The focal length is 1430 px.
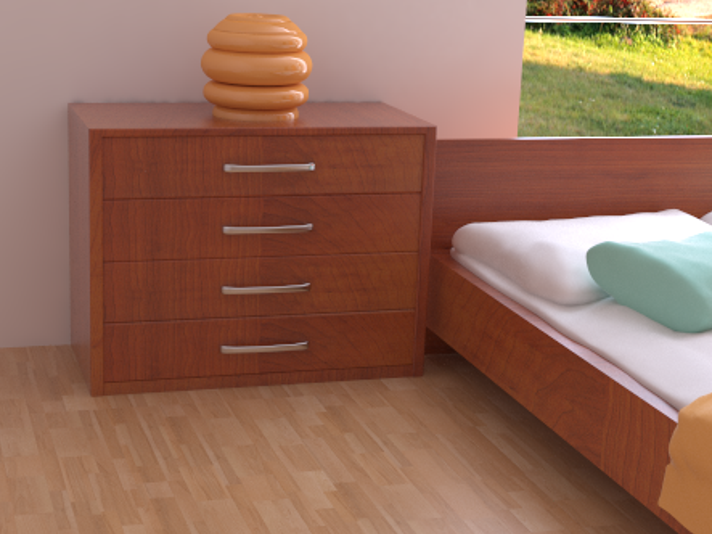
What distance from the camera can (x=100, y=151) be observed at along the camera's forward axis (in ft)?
10.3

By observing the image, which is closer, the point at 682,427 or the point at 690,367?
the point at 682,427

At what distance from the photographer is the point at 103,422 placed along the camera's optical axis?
311 cm

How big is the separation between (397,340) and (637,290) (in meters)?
0.72

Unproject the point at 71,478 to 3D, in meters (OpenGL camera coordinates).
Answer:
(-0.56, -0.42, -2.80)

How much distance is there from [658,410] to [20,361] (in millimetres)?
1687

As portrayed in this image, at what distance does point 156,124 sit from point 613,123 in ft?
11.3

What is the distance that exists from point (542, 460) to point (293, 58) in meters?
1.08

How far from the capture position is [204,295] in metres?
3.29

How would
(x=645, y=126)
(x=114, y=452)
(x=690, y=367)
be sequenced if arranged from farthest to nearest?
(x=645, y=126) → (x=114, y=452) → (x=690, y=367)

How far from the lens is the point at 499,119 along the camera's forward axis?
3.85 m

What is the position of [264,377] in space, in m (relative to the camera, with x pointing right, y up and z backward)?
(-0.22, -0.26, -3.39)

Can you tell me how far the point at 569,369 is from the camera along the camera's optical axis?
2.83 m

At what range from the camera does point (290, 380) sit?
3.41 metres

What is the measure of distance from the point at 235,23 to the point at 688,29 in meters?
3.40

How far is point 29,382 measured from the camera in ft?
11.0

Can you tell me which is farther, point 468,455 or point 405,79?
point 405,79

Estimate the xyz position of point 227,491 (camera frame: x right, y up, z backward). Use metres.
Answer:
(-0.25, -0.44, -2.77)

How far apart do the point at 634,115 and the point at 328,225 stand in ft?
10.6

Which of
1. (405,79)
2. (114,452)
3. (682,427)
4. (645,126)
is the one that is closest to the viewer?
(682,427)

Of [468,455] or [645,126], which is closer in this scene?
[468,455]

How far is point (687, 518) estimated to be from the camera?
240cm

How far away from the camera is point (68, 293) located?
3612 millimetres
